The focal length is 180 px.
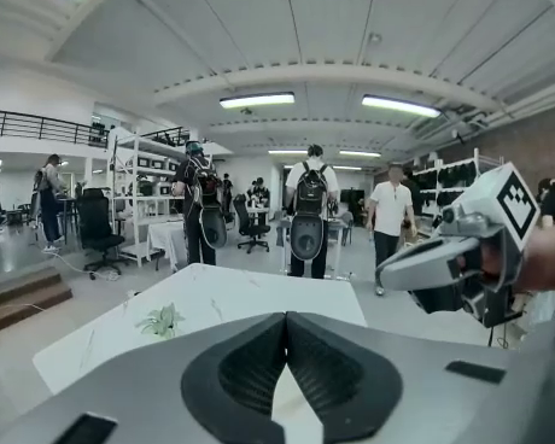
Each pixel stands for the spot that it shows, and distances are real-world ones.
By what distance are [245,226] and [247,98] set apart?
2.27 metres

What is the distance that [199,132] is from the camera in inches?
161.44

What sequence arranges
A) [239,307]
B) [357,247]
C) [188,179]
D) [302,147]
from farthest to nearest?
[302,147]
[357,247]
[188,179]
[239,307]

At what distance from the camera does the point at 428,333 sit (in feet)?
3.88

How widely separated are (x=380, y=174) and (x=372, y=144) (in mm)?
939

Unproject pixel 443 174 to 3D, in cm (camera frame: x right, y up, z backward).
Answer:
(301.5, 89.2, -255.1)

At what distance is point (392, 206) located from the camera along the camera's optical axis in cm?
194.6

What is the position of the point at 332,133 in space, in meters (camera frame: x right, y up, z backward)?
(1.378, 2.264, -4.246)

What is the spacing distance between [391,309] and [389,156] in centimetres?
447.8

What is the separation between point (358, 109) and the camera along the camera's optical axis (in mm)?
3073

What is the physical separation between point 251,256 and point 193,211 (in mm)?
1572

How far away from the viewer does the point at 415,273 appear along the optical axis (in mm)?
140

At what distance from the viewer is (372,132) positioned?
3879mm

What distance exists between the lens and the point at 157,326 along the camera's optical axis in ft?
1.00

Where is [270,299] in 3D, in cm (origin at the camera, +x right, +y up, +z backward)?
(-2.2, -24.9, -55.2)

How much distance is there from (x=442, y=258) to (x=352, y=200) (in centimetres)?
523.3

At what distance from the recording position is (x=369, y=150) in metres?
4.52

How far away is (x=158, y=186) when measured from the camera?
2746 millimetres

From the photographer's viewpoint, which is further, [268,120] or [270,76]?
[268,120]

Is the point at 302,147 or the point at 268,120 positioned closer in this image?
the point at 268,120

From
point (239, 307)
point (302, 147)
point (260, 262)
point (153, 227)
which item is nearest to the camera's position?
point (239, 307)

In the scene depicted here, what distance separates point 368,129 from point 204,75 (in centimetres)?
363.6

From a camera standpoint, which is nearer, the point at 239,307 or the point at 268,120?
the point at 239,307
